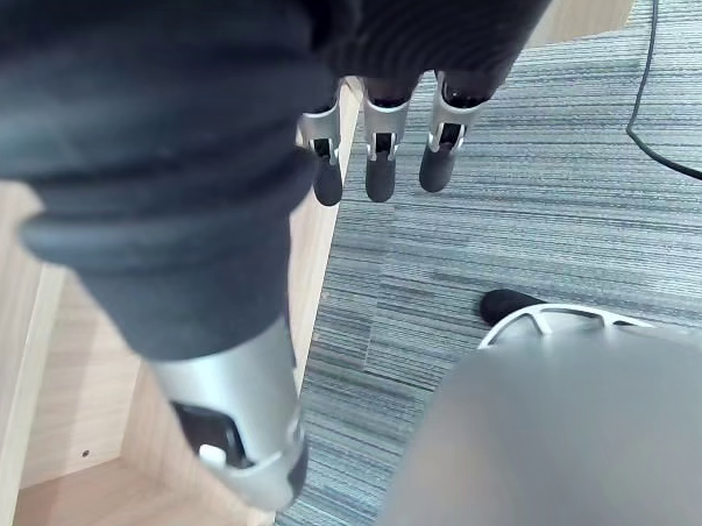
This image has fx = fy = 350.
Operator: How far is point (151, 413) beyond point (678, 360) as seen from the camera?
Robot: Approximately 575 mm.
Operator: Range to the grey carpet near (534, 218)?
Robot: Approximately 586 mm.
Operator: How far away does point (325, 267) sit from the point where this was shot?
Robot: Approximately 702 mm.
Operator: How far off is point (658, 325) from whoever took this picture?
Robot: Approximately 504 mm.
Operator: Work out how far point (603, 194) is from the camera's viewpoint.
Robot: Approximately 558 mm.
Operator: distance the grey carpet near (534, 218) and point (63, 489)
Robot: Approximately 914 mm.
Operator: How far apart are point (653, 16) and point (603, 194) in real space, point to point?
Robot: Approximately 292 mm.
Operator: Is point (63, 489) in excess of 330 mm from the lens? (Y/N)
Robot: Y.
